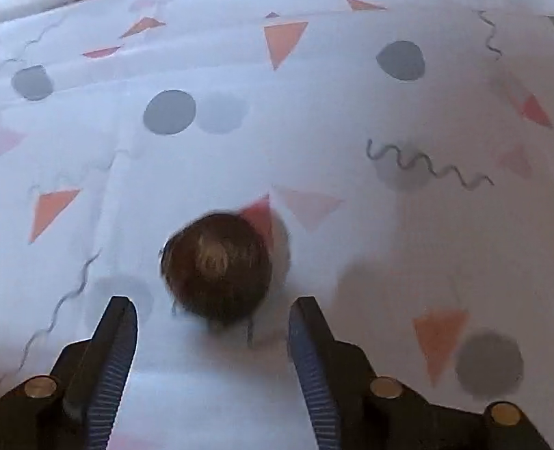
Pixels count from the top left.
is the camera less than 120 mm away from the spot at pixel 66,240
nope
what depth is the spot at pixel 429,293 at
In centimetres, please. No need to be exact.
17 cm
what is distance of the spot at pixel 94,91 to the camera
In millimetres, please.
234 mm
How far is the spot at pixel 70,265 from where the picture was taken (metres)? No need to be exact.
0.18 m
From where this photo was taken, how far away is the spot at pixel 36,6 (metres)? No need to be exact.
0.29 m
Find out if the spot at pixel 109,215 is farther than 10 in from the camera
nope
